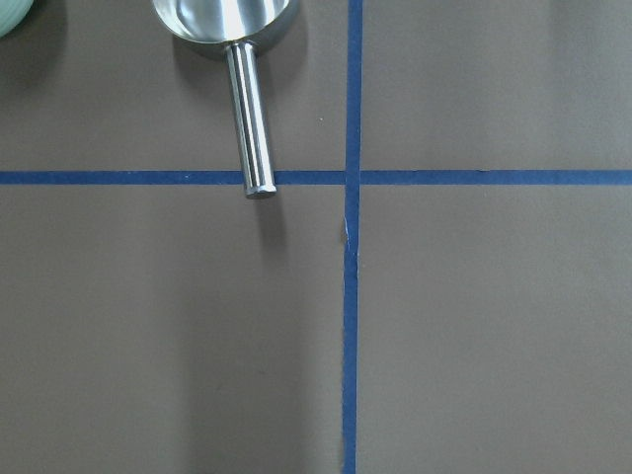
Estimate the distance between the camera and the point at (159, 99). Roughly is fine.
Answer:
Estimated at 33cm.
How far is it from the point at (510, 123) over to the point at (120, 53)? Roughly is fine.
Answer:
About 28cm.
I want to know how far the point at (510, 123) is from the camera. Roughly is fine.
Answer:
Roughly 31cm from the viewpoint.
What's the range from the camera to the point at (120, 53)? Roughly is fine.
Answer:
33cm.
Tell me the distance between the camera and the point at (350, 363). Roughly is fine.
Answer:
It's about 32cm away.
What's the straight distance from the point at (601, 408) over to the point at (350, 363)? Roughly is fine.
Answer:
Approximately 17cm.
Between the point at (157, 156) and the point at (159, 99), how far is it? Roughly is fine.
Answer:
Estimated: 4cm.
